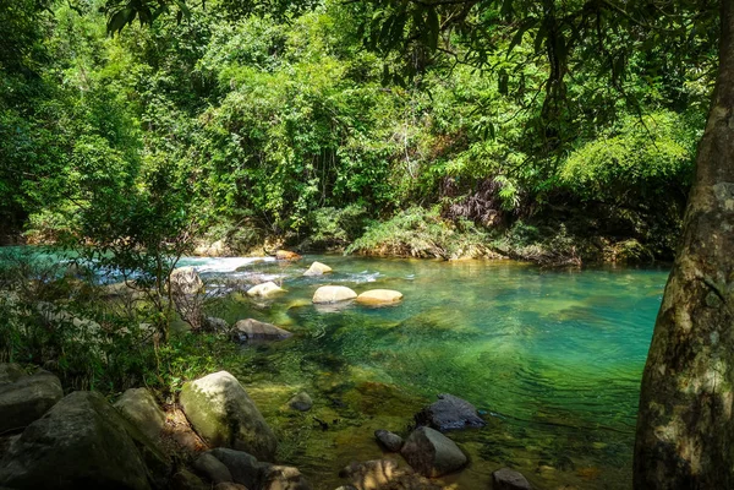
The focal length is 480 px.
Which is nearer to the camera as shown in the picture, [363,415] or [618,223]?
[363,415]

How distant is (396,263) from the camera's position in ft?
47.0

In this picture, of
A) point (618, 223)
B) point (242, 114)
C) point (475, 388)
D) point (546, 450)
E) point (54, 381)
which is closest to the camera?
point (54, 381)

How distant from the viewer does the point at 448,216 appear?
16.1 metres

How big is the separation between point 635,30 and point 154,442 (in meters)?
4.81

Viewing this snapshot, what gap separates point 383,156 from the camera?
16891 mm

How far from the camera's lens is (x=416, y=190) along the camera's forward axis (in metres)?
16.9

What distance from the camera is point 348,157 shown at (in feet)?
55.1

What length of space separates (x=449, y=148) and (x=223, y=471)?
14.2 meters

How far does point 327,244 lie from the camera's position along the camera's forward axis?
57.1 feet

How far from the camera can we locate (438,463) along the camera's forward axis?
3.64 m

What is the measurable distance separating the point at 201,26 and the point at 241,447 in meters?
20.8

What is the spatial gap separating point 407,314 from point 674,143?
7.93 m

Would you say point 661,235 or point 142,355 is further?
point 661,235

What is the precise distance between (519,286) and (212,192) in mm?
7616

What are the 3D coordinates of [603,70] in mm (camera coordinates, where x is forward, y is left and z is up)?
(3039, -1505, 1108)

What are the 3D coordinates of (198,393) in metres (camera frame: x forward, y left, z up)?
(3.95, 1.39, -1.23)

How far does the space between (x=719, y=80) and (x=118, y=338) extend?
4586 millimetres

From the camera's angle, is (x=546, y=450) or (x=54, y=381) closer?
(x=54, y=381)

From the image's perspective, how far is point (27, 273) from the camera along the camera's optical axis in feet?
23.0

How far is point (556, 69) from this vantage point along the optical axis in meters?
2.81

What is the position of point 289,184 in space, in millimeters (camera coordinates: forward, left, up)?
(17234, 2800, 2183)

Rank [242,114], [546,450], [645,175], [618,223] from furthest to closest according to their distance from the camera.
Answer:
[242,114], [618,223], [645,175], [546,450]
